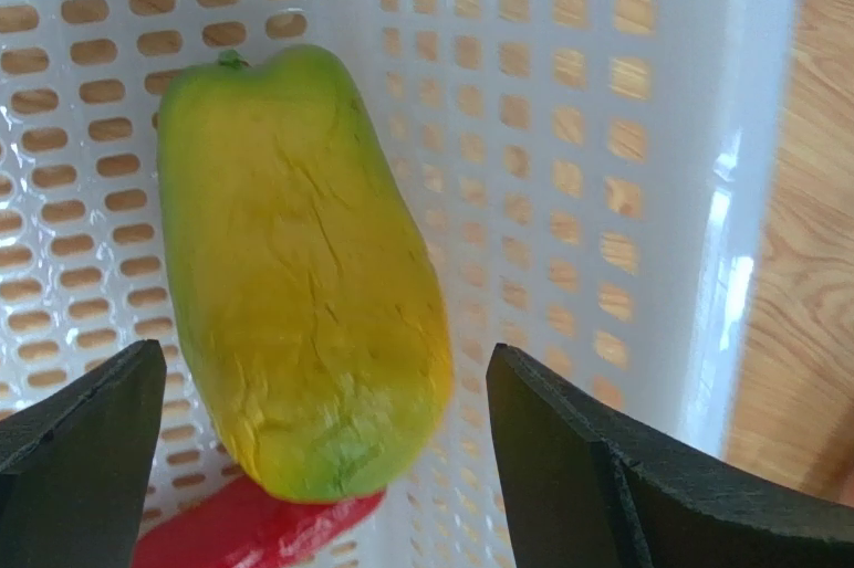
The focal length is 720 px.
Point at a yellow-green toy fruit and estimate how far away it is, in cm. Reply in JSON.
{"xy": [306, 296], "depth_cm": 14.9}
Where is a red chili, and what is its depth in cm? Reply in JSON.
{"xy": [224, 545], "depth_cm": 21.1}
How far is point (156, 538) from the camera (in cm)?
21.5
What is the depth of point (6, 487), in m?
0.077
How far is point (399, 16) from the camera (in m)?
0.174
